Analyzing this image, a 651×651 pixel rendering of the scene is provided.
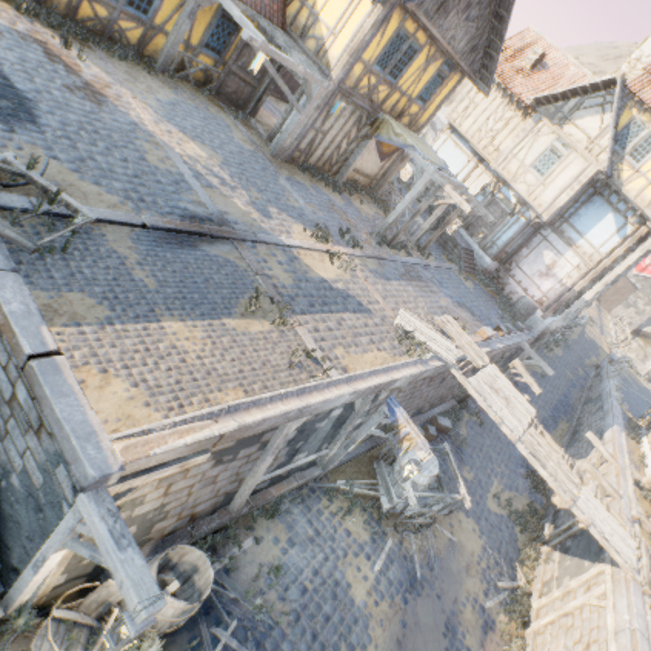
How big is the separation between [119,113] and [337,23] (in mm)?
7218

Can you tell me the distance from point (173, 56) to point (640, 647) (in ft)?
61.8

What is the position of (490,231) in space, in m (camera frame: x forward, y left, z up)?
(22.90, -8.02, 4.51)

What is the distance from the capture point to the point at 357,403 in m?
10.9

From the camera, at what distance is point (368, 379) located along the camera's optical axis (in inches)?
407

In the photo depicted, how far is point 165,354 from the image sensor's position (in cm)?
750

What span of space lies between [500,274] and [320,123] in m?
11.9

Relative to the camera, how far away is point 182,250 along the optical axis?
9.64m

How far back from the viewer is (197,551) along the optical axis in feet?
26.4

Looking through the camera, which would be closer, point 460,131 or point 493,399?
point 493,399

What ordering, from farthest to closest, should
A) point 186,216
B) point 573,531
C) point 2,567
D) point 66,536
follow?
point 573,531, point 186,216, point 2,567, point 66,536

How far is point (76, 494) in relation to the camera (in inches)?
233

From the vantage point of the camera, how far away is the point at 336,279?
12870 mm

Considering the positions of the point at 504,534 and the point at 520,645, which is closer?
the point at 520,645

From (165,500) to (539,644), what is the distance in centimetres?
1046

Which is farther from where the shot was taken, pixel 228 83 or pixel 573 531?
pixel 228 83

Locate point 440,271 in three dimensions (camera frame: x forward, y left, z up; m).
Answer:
(19.68, -4.81, 2.19)

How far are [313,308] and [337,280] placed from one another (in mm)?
2063

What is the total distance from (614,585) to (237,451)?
9913mm

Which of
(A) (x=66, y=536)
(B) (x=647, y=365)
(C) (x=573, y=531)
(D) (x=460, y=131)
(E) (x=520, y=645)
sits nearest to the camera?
(A) (x=66, y=536)

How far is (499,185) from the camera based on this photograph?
2234cm

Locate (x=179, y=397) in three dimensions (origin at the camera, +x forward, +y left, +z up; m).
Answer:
(7.08, 1.94, -1.00)

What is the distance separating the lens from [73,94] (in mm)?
11184
